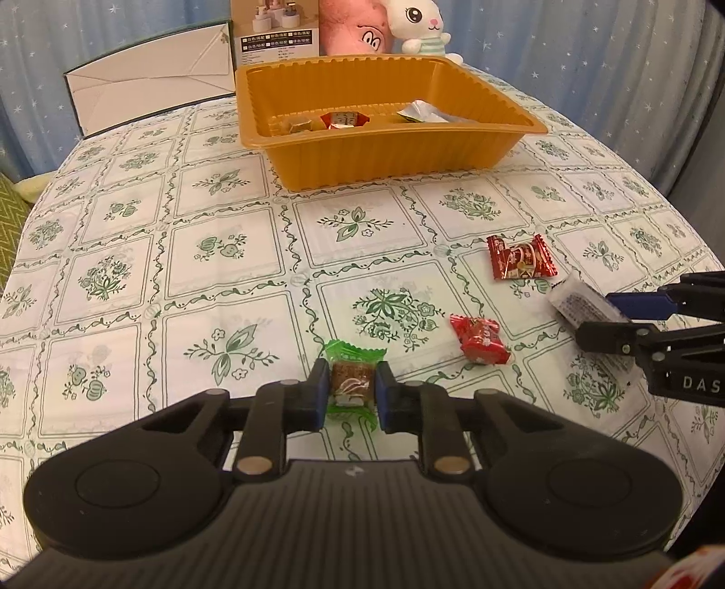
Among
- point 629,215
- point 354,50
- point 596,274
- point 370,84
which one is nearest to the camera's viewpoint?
point 596,274

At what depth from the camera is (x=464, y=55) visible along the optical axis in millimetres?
688

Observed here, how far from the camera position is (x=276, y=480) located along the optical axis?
5.6 cm

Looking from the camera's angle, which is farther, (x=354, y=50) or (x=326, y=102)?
(x=354, y=50)

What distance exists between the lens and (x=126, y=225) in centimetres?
24.2

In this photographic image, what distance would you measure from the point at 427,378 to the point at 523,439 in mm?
108

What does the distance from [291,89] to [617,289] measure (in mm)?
390

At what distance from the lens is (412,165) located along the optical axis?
27.3 centimetres

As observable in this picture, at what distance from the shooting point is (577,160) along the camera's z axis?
13.80 inches

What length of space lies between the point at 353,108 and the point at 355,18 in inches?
8.63

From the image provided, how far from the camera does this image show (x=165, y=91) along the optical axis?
1.257 ft

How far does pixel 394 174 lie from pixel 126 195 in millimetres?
259

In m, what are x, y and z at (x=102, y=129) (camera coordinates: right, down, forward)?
(-0.391, -0.245, 0.376)

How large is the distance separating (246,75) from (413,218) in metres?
0.250

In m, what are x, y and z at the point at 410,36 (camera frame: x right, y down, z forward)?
(0.092, -0.408, 0.436)

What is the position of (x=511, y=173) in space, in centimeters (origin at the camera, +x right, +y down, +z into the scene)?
(16.2, -11.6, 30.7)

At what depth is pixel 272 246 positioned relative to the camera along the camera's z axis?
229mm

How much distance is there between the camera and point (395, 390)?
10.3 cm

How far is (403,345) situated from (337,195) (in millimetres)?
142

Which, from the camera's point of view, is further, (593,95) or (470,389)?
(593,95)

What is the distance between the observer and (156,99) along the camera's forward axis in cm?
38.5

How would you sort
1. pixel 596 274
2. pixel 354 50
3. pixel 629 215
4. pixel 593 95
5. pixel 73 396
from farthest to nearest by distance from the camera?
1. pixel 593 95
2. pixel 354 50
3. pixel 629 215
4. pixel 596 274
5. pixel 73 396

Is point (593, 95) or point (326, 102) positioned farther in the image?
point (593, 95)
